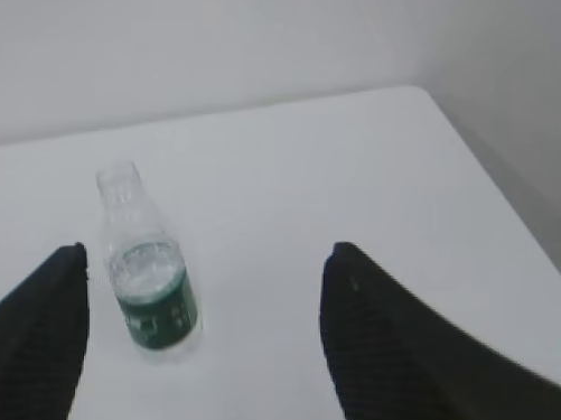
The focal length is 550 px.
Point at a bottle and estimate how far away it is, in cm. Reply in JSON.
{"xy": [147, 268], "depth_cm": 36.4}
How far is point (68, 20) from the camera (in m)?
0.625
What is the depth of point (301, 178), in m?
0.556
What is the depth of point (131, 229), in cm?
36.0
